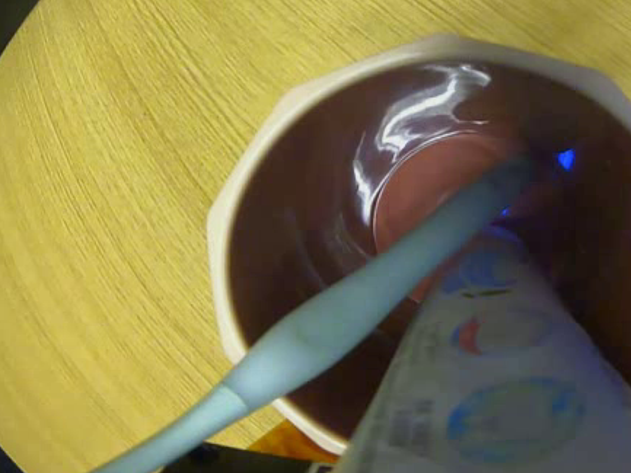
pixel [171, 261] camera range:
30.8 cm
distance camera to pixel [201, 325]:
30.3 cm
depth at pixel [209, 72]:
28.6 cm
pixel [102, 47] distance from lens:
32.4 cm
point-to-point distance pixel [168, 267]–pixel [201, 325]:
4.8 cm
